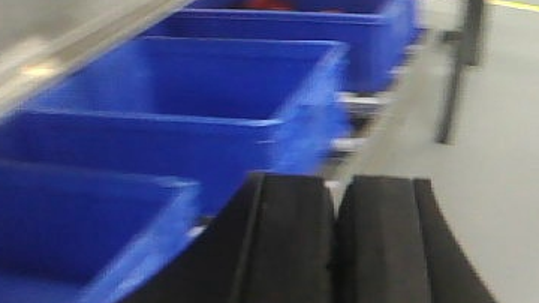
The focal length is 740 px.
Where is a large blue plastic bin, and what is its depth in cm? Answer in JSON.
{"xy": [250, 86], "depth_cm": 132.4}
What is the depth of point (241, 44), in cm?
130.2
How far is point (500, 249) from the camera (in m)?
1.56
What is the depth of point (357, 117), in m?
1.34
